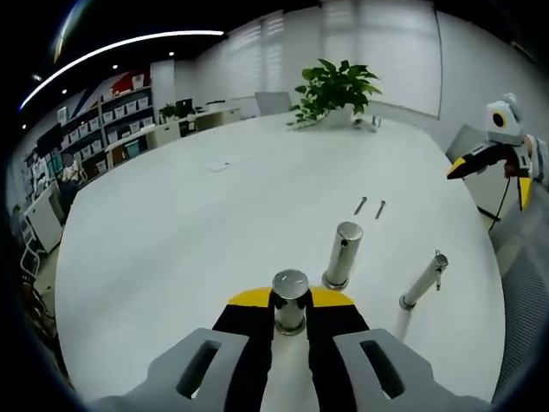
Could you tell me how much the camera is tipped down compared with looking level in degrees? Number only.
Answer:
34
